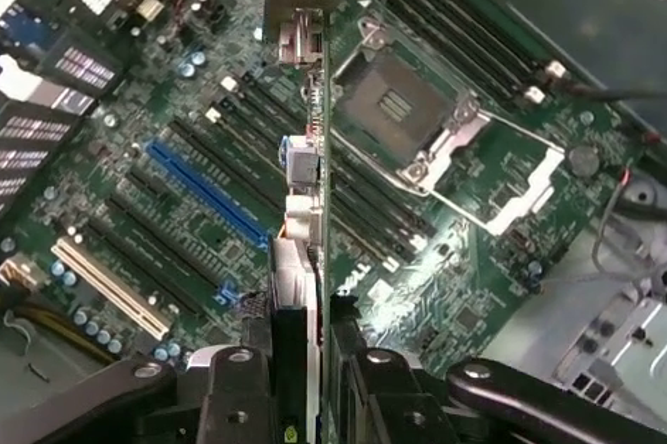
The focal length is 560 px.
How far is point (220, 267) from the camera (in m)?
0.347
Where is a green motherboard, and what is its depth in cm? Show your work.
Location: (169, 184)
Opposite edges: (118, 27), (495, 333)
Size in pixels = √((495 - 118)² + (333 - 27)²) = 486 px
Real size ≈ 30.2 cm
Distance = focal length × real size / size in pixels = 560 × 30.2 / 486 = 34.8 cm
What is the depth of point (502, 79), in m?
0.348
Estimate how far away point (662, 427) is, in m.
0.286
